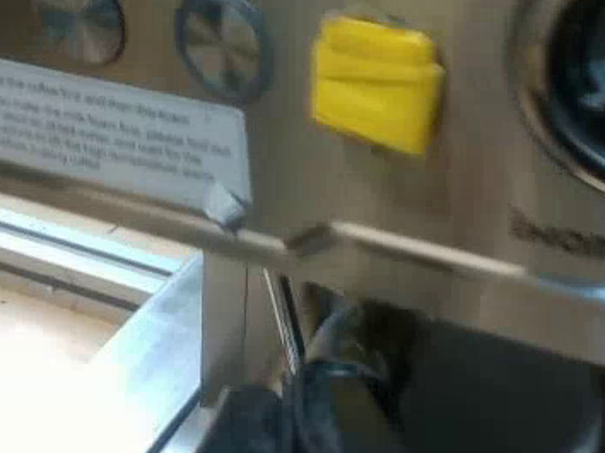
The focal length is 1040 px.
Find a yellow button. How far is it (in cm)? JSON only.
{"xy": [376, 72], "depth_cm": 17.4}
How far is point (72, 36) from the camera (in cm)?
19.8
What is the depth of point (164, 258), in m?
0.569
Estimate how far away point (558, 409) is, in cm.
27.9
